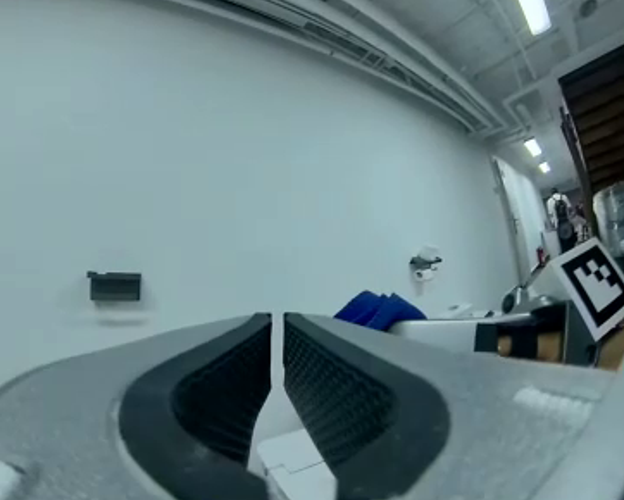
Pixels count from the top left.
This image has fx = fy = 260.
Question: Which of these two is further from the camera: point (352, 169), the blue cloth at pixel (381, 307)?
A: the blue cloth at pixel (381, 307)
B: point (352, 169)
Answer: B: point (352, 169)

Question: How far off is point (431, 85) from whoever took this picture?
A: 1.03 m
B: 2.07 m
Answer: B: 2.07 m

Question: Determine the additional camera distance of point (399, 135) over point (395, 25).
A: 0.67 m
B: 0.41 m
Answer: A: 0.67 m

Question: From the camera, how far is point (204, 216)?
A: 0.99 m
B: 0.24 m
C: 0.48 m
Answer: A: 0.99 m

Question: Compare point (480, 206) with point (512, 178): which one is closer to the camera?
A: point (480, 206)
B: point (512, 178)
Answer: A: point (480, 206)

